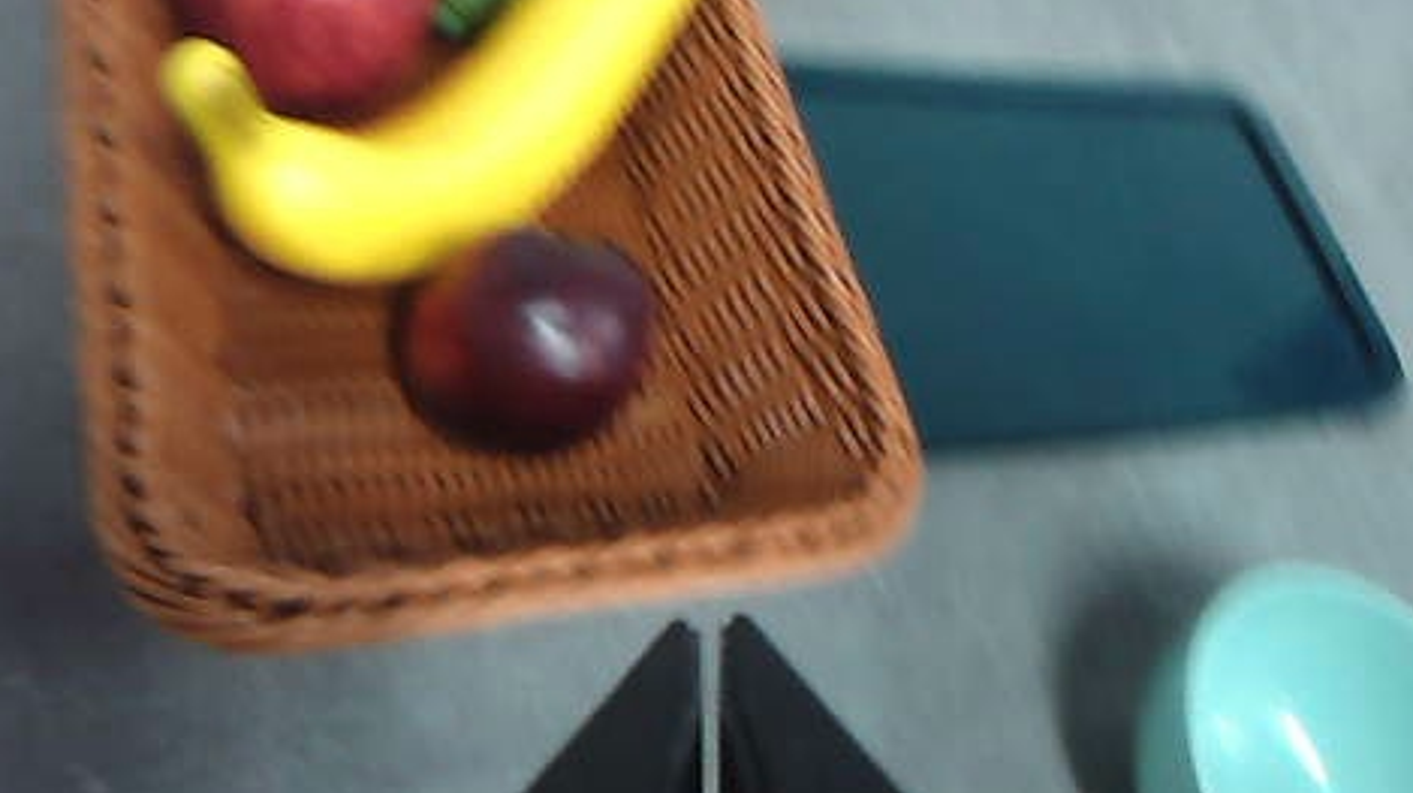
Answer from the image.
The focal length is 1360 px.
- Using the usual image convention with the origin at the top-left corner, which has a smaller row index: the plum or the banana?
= the banana
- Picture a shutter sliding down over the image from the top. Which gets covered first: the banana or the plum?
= the banana
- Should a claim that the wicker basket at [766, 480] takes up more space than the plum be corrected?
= no
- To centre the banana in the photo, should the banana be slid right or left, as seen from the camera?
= right
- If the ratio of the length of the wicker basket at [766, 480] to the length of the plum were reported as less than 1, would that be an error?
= yes
